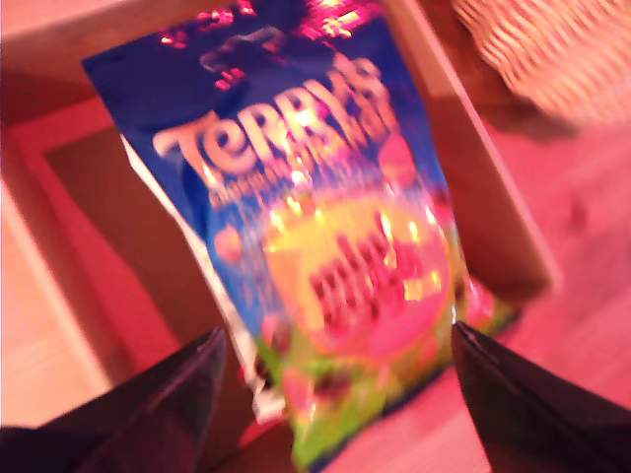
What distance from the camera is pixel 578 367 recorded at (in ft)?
0.96

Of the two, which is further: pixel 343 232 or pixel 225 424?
pixel 225 424

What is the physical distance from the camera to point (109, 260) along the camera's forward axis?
217mm

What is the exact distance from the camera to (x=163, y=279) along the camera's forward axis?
223mm

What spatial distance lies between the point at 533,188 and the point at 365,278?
19.2 cm

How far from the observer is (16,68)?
176 millimetres

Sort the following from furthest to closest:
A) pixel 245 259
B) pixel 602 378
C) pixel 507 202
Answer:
pixel 602 378 > pixel 507 202 > pixel 245 259

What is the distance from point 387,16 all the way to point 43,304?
0.23 metres

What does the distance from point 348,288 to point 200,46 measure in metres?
0.11

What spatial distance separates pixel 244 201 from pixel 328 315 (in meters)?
0.05

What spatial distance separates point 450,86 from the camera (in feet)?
0.78

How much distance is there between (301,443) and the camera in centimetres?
17.0

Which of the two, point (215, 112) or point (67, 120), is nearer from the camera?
point (215, 112)

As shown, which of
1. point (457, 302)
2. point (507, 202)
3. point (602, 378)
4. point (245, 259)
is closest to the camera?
point (245, 259)

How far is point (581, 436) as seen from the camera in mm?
75

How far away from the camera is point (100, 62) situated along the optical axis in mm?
160

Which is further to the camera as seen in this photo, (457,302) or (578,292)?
(578,292)

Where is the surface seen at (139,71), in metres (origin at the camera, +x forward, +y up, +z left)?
(0.162, 0.061, 0.066)

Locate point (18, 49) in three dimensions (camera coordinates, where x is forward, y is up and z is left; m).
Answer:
(0.167, 0.072, 0.114)

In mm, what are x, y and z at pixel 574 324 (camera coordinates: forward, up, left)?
(297, -55, -167)

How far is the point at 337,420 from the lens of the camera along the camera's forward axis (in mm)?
173

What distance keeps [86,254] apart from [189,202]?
0.09 m

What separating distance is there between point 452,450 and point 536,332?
93 mm
